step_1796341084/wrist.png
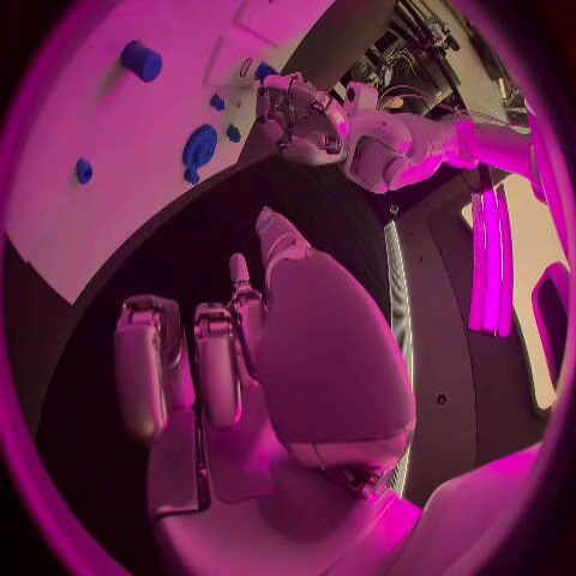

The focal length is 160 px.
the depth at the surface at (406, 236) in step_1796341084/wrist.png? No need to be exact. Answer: About 1.9m.
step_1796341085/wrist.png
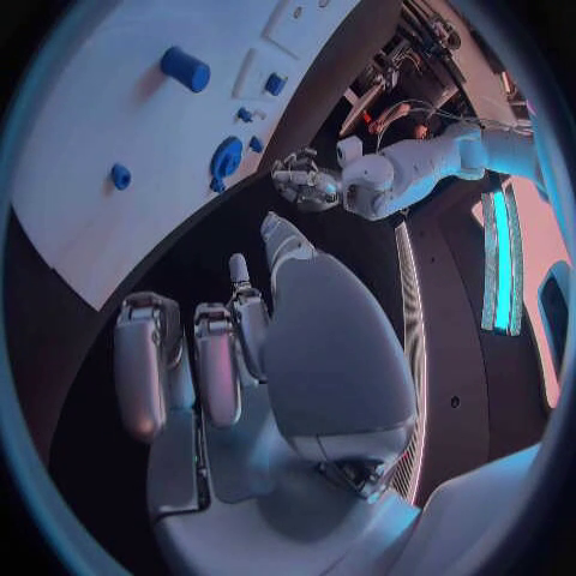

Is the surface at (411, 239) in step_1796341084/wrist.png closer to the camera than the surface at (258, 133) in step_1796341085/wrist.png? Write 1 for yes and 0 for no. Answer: 0
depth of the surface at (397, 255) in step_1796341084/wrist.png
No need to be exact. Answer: About 1.8m.
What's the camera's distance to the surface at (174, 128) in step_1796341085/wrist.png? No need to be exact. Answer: About 0.1m.
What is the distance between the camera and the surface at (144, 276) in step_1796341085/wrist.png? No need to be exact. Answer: About 0.2m.
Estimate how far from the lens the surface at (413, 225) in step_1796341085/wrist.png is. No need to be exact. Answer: About 2.0m.
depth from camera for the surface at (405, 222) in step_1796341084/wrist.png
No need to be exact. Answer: About 2.1m.
